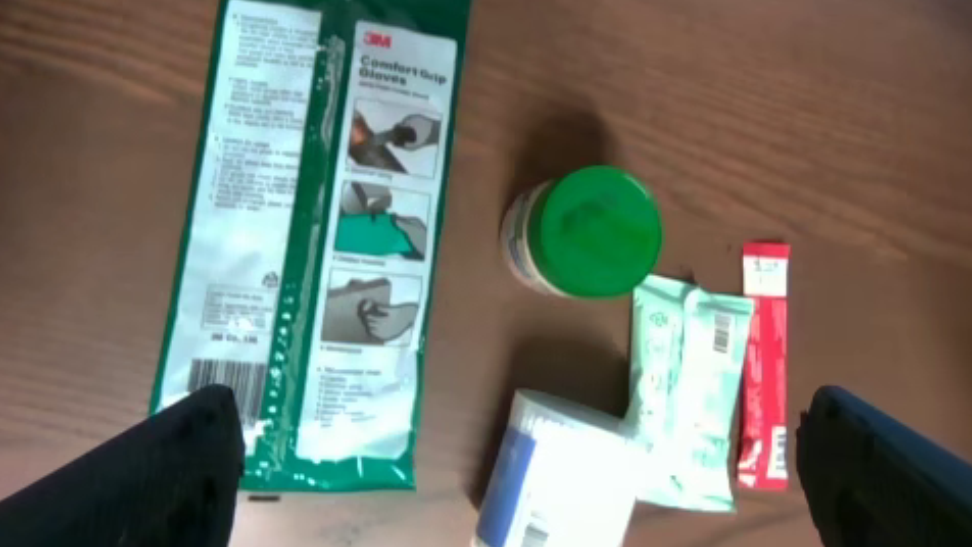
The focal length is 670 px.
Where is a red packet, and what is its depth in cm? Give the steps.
Position in the image: (762, 464)
Endpoints: (762, 488), (764, 243)
Apparent size = √((764 − 762)² + (488 − 243)²) = 245 px
Physical size ≈ 15.7 cm
Depth = focal length × physical size / apparent size = 670 × 15.7 / 245 = 42.9 cm
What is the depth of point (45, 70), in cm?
34.7
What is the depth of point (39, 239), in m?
0.338
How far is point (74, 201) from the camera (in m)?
0.344
